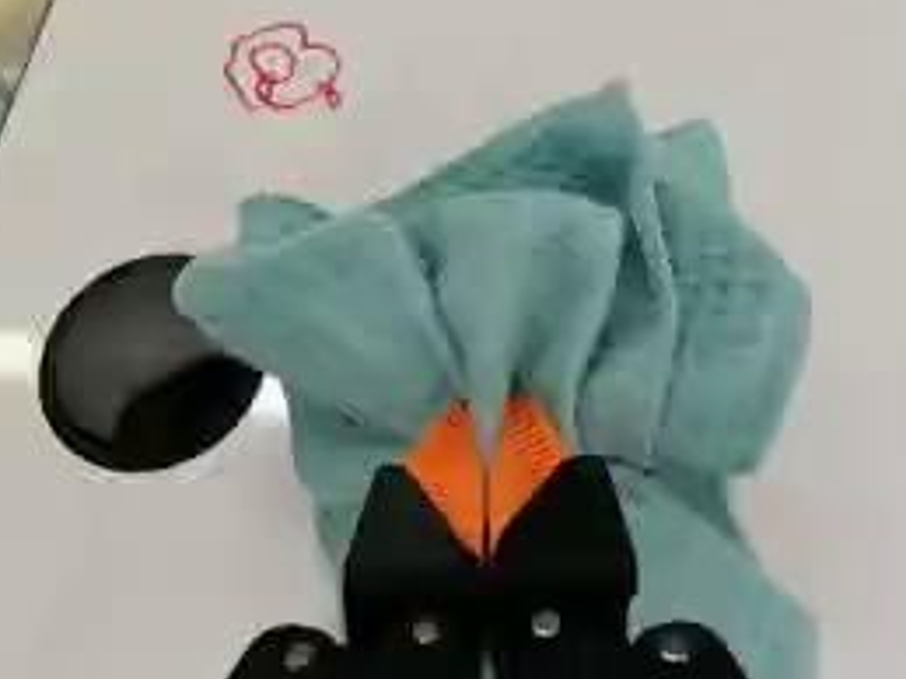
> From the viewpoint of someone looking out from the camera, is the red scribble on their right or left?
Left.
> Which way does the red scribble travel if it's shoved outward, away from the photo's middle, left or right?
Left.
